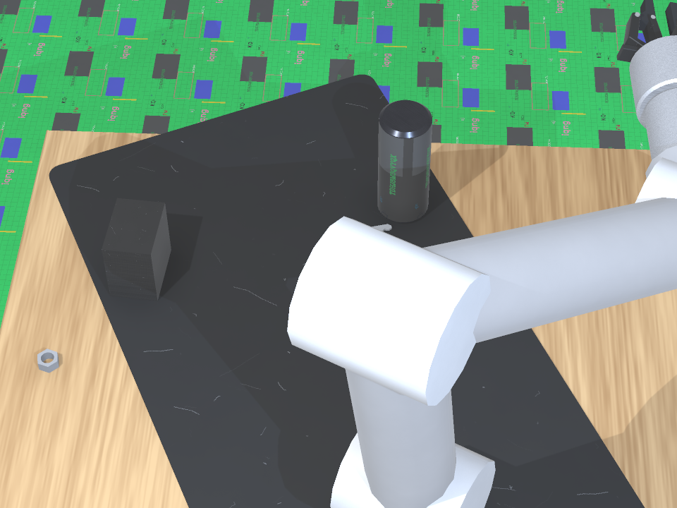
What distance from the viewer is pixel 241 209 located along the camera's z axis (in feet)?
5.655

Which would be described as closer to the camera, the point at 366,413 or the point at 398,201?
the point at 366,413

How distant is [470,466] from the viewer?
4.389 feet

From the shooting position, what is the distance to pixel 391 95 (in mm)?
3062

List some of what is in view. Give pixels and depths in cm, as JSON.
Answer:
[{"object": "can", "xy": [404, 160], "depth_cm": 163.3}]

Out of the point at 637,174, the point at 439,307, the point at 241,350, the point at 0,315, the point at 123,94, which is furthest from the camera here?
the point at 123,94

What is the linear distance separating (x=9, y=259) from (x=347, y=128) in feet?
3.850

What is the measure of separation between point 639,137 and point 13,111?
1.152 metres

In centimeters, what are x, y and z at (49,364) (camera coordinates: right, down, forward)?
(-27.9, 10.7, 158.6)

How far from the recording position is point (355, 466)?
134.5 centimetres

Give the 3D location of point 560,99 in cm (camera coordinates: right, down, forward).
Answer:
(41.3, -28.6, 305.1)

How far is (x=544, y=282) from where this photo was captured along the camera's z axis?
45.98 inches

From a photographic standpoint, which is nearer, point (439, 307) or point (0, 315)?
point (439, 307)

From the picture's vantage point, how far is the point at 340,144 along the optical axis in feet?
5.852

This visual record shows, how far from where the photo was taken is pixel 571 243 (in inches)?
47.14

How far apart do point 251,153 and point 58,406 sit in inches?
14.62

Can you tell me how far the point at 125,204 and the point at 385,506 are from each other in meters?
0.466

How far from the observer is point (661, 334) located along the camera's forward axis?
5.304 ft
